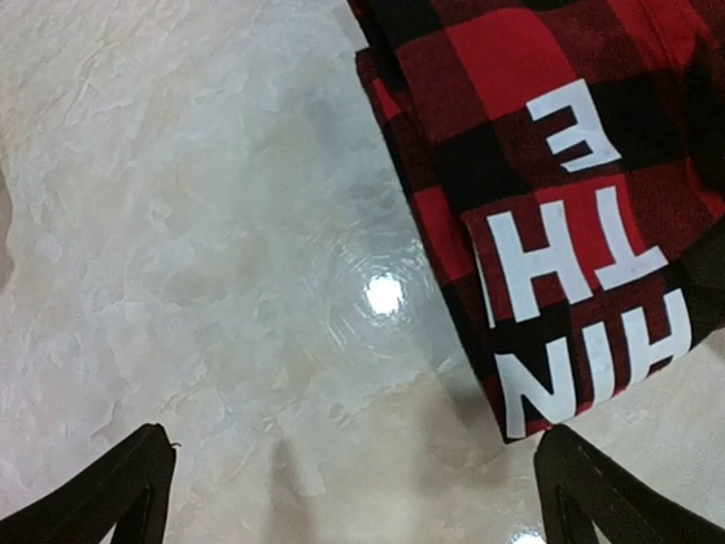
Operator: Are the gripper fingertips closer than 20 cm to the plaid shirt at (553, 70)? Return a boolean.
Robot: True
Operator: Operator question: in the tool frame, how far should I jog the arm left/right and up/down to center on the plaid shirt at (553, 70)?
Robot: 7.2 cm right and 7.9 cm up
